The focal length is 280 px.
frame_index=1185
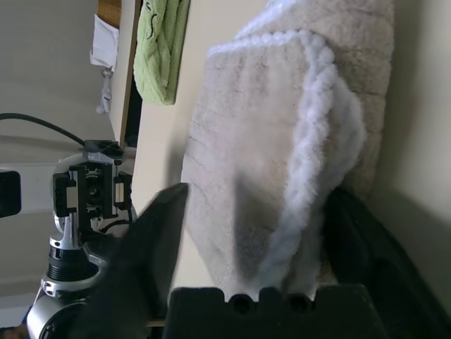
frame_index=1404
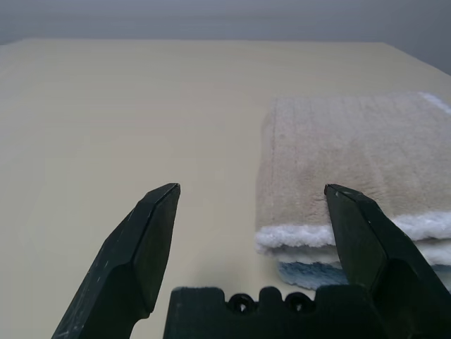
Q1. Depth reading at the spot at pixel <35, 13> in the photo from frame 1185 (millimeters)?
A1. 1746 mm

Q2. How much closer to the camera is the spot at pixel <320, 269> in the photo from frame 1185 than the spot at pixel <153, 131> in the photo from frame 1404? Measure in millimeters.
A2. 242 mm

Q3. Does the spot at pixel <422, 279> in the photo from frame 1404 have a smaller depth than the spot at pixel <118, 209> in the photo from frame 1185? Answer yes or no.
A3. yes

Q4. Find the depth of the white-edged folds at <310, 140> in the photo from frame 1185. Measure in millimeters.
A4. 96 mm

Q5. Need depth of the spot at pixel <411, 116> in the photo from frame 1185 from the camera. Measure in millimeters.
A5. 102 mm

